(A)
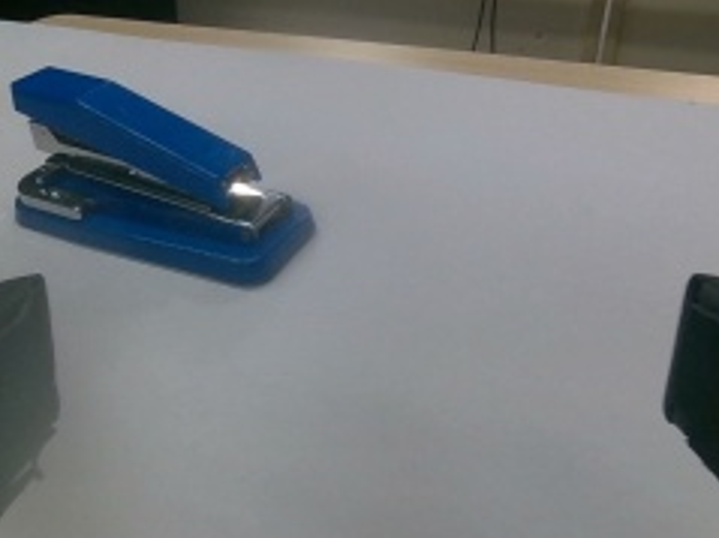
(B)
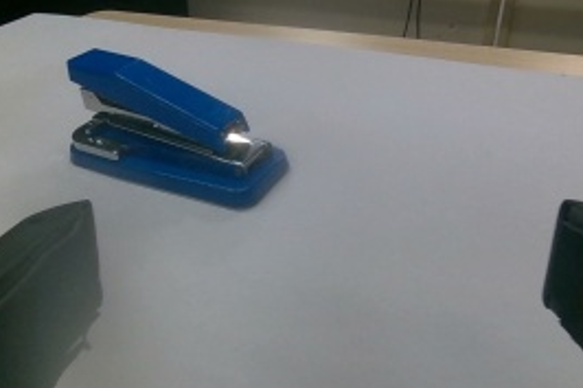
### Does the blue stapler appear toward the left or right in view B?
left

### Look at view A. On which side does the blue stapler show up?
left

